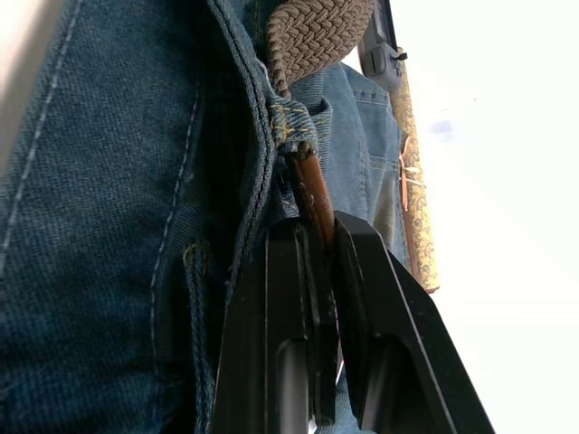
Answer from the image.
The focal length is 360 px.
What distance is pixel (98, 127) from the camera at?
Its depth is about 7.9 cm.
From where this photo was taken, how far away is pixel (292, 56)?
Somewhere near 11.5 cm.
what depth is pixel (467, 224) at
Pixel (467, 224) sits about 59.7 cm away.
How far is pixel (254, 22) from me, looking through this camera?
10.9 cm, roughly.
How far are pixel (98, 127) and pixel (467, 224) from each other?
My estimate is 62.4 cm.
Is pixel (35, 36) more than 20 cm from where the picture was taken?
nope
